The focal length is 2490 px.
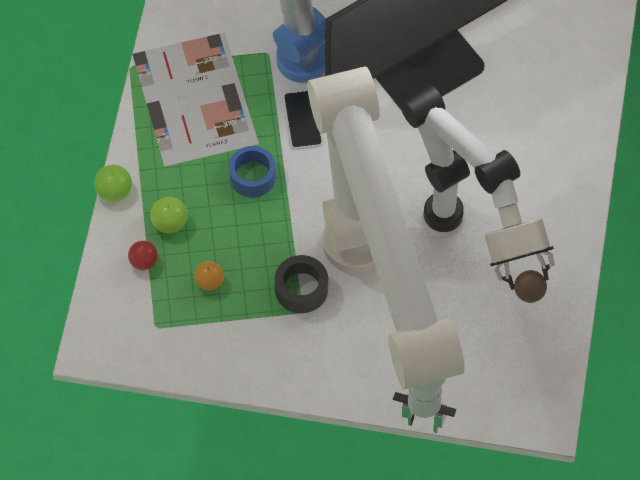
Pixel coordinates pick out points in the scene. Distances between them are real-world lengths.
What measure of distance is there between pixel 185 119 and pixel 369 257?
1.749 feet

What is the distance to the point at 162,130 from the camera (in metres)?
5.394

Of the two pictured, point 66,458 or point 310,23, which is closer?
point 310,23

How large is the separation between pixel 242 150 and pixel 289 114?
0.515ft

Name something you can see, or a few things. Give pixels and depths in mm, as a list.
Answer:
- monitor (406,43): 5324 mm
- phone (301,121): 5398 mm

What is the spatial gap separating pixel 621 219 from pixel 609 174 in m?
1.029

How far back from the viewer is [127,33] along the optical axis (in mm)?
6625

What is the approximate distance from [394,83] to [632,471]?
1.230m

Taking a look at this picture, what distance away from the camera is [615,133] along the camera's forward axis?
17.698 feet

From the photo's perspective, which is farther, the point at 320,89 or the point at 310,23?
the point at 310,23

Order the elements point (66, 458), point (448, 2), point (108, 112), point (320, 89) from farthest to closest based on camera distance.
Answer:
point (108, 112) > point (66, 458) > point (448, 2) > point (320, 89)

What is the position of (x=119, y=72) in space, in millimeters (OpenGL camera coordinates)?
(-528, 441, -6567)

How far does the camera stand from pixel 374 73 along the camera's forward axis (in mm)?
5343

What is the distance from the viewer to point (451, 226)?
5258 millimetres

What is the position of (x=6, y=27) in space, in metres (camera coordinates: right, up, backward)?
(-0.835, 0.566, -6.633)

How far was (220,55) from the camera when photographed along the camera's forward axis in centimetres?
548.5

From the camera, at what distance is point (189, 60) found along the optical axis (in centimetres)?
547.9

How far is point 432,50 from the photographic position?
544.8cm
